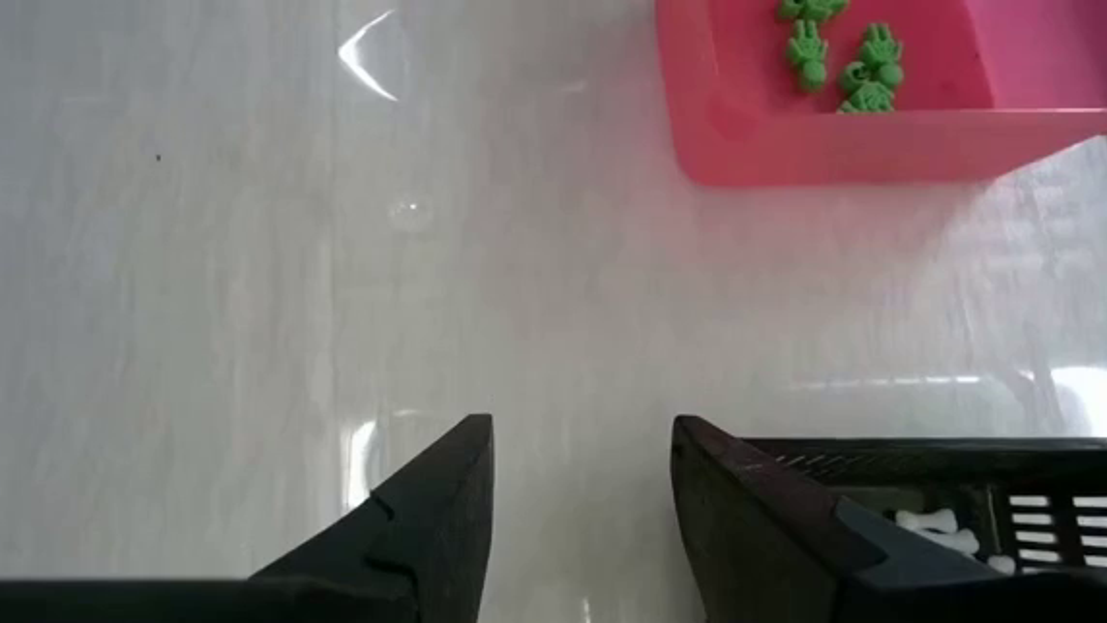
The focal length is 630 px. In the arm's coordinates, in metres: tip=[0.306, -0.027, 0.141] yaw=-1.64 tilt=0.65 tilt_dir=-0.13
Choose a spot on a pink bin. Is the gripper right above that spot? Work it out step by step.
Pink bin: pixel (1034, 70)
Where the gripper would land: (548, 501)
Error right in the image ≈ 0.224 m
Error up in the image ≈ 0.195 m
Image right, in the arm's axes = (cos(yaw), sin(yaw)) = (cos(-1.64), sin(-1.64)) = (-0.069, -0.998)
Image up, in the arm's axes = (-sin(yaw), cos(yaw)) = (0.998, -0.069)
Move = error right × image right + error up × image up = 0.224 × (-0.069, -0.998) + 0.195 × (0.998, -0.069) = (0.179, -0.237) m
Target = tip + move = (0.306, -0.027) + (0.179, -0.237) = (0.485, -0.264) m
Length of the move = √(0.179² + (-0.237)²) = 0.297 m
Lined up (within 0.02 m)? 0.297 ≥ 0.02, so no
